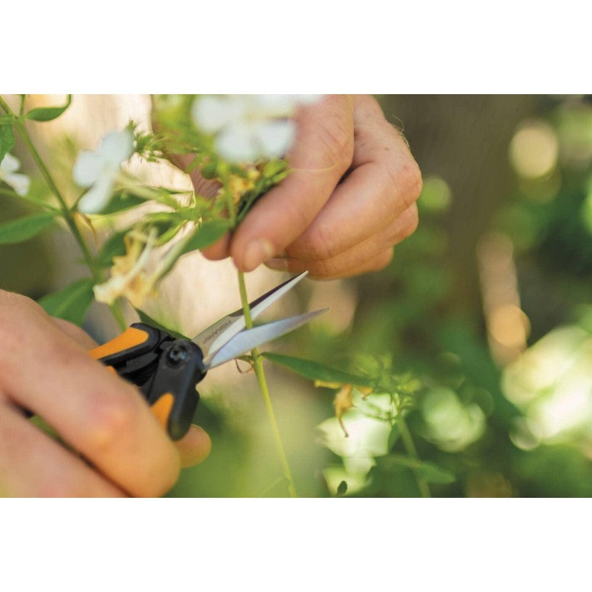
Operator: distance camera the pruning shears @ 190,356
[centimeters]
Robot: It's roughly 31.6 centimeters from the lens.
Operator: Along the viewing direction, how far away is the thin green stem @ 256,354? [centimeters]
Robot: About 32.0 centimeters from the camera.
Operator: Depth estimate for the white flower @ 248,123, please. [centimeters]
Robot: Depth: 30.2 centimeters.
